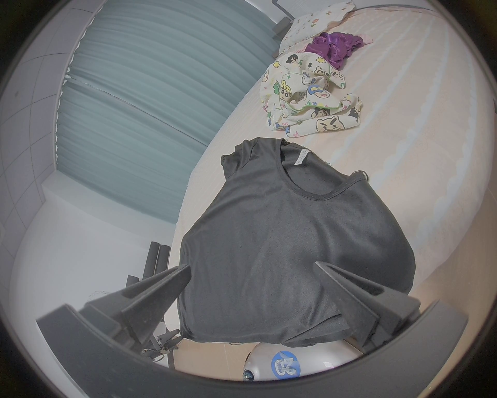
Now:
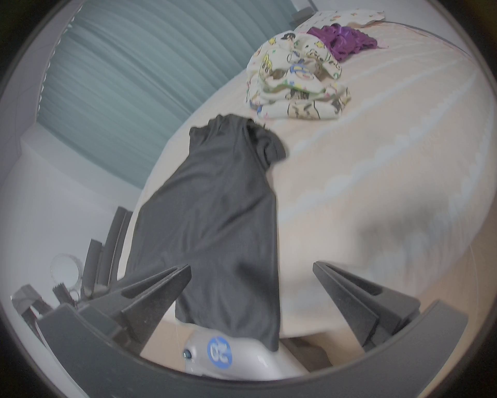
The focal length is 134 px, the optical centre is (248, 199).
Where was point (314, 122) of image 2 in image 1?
[341, 132]
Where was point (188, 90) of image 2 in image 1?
[199, 124]
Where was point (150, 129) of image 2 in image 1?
[172, 165]
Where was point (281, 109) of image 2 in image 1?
[310, 127]
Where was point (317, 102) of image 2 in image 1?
[340, 116]
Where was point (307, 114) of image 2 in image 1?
[334, 127]
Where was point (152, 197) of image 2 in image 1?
[194, 226]
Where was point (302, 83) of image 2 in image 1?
[323, 101]
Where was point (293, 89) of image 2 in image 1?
[316, 108]
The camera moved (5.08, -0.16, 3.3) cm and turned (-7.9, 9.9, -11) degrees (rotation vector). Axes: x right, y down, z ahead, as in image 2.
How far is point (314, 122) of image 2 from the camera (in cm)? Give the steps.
Match in image 1: (341, 132)
Lens distortion: too large to triangulate
Depth by eye ~ 15.9 cm
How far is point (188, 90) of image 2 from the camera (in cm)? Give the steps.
Match in image 1: (199, 124)
Lens distortion: too large to triangulate
Depth by eye ~ 113.5 cm
